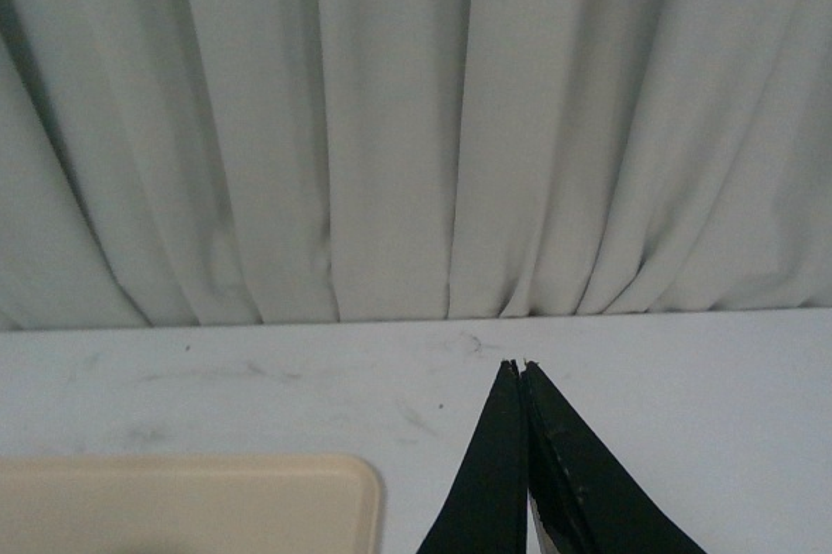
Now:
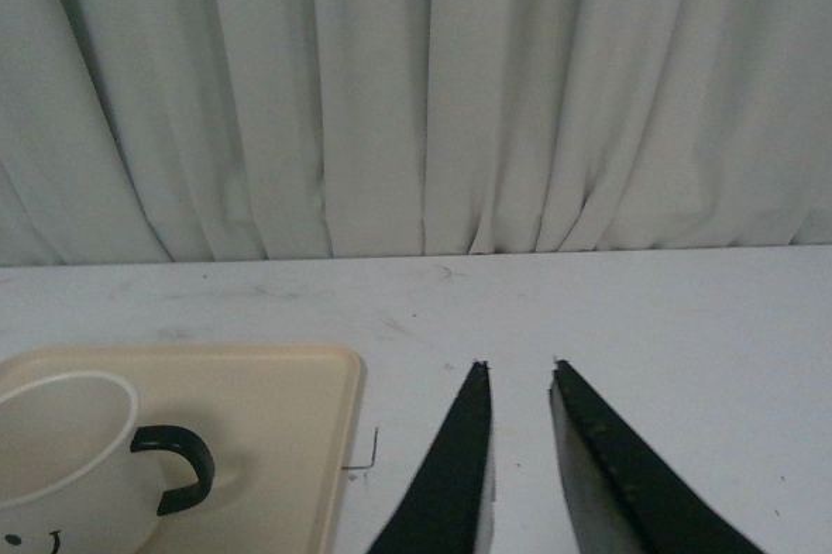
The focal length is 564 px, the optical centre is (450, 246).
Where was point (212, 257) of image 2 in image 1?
[196, 321]
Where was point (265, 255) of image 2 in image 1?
[260, 319]
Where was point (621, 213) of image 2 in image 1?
[683, 274]
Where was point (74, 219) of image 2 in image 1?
[28, 282]
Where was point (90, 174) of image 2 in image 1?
[45, 232]
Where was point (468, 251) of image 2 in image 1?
[500, 314]
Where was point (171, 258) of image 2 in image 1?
[148, 322]
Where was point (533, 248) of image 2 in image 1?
[575, 310]
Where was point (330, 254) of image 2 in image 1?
[337, 318]
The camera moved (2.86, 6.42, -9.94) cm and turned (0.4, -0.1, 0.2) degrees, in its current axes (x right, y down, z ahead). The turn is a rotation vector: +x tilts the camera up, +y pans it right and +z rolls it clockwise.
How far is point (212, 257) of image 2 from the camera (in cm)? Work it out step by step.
Same point in image 1: (196, 321)
Lens distortion: small
Corrected for the turn = (196, 321) rotated by (-0.4, 0.1, -0.2) degrees = (197, 326)
Parallax in y = 326 - 257 = 69 px
Pixels from centre = 326 - 246 = 80 px
Depth = (focal length * move down - pixels from centre * move ahead) / parallax = (564 * 6.42 - 80 * (-9.94)) / 69 = (3620.88 - (-795.2)) / 69 = 4416.08 / 69 = 64.0 cm
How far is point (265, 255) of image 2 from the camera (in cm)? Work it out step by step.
Same point in image 1: (260, 319)
Lens distortion: small
Corrected for the turn = (260, 319) rotated by (-0.4, 0.1, -0.2) degrees = (261, 324)
Parallax in y = 324 - 255 = 69 px
Pixels from centre = 324 - 246 = 78 px
Depth = (focal length * move down - pixels from centre * move ahead) / parallax = (564 * 6.42 - 78 * (-9.94)) / 69 = (3620.88 - (-775.32)) / 69 = 4396.2 / 69 = 63.7 cm
